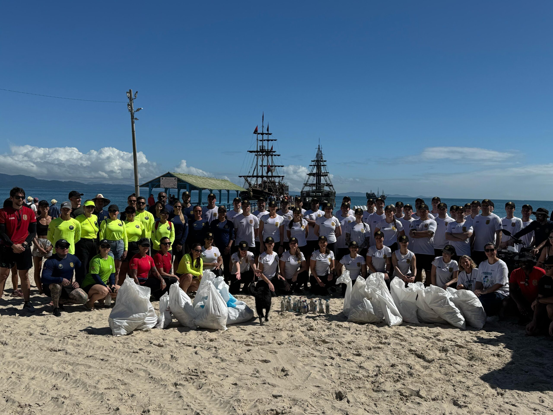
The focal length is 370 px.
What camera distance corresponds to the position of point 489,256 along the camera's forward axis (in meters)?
5.61

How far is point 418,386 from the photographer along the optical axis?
3627 mm

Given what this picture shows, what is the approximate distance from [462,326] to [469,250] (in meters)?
2.39

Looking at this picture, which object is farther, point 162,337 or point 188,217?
point 188,217

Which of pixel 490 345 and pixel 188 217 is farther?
pixel 188 217

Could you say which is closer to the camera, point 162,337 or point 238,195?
point 162,337

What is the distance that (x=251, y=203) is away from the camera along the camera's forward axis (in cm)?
3100

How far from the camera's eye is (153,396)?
3.41m

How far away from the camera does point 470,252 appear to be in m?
7.13

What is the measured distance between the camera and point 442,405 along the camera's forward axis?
10.9 ft

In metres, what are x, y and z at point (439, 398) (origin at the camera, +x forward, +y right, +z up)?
(3.42, 1.52, -1.78)

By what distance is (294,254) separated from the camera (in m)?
7.09

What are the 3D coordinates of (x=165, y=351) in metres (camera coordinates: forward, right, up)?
(4.33, -1.31, -1.70)

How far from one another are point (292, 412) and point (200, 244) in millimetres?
4086

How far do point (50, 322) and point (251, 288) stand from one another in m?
2.88

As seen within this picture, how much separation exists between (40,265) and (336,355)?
218 inches

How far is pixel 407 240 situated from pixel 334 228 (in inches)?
56.6

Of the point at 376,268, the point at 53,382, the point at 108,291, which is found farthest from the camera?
the point at 376,268

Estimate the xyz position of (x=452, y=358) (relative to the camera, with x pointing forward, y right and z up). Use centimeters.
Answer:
(421, 202, -173)

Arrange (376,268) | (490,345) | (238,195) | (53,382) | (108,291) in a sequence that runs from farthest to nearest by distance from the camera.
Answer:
(238,195) → (376,268) → (108,291) → (490,345) → (53,382)

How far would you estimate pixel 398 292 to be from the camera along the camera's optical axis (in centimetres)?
542

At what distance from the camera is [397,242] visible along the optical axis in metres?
7.31

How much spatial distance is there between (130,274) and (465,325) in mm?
5295
